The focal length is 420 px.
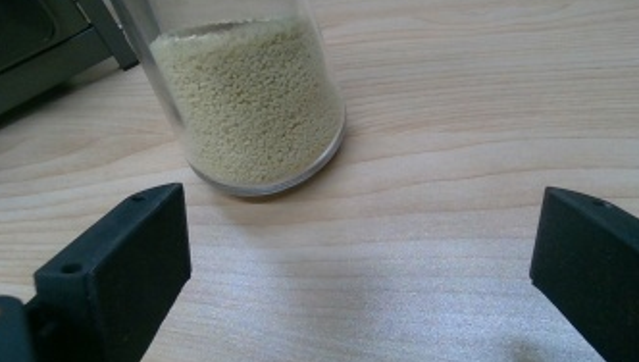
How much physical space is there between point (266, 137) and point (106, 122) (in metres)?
0.136

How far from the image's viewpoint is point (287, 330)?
13.0cm

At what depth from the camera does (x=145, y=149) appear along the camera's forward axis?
0.210 m

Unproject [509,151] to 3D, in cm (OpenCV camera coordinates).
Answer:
(7.3, -1.1, 15.9)

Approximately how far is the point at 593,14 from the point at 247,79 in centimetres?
18.7

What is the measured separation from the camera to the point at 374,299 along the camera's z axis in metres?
0.130

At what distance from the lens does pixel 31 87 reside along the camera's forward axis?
0.248 meters

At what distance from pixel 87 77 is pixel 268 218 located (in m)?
0.197

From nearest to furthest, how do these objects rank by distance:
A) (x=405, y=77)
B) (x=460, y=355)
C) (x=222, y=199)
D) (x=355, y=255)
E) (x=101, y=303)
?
(x=101, y=303) < (x=460, y=355) < (x=355, y=255) < (x=222, y=199) < (x=405, y=77)

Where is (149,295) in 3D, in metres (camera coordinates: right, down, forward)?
(-0.031, 0.021, 0.077)

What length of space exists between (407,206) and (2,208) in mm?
190

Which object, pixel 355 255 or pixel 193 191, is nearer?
pixel 355 255

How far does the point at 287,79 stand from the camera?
13.8 cm

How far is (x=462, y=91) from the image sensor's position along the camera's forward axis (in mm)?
189

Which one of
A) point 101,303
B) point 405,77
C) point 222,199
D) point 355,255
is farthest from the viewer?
point 405,77

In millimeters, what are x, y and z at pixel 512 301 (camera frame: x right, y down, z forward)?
(56, 35, 121)

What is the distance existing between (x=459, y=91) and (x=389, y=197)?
0.224 feet

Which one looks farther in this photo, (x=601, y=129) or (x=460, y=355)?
(x=601, y=129)

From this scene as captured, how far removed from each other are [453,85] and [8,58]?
0.239 m

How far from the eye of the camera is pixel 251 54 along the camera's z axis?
129 millimetres

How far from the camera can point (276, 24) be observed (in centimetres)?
12.8

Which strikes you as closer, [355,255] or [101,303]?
[101,303]

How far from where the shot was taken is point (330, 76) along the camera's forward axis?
159mm
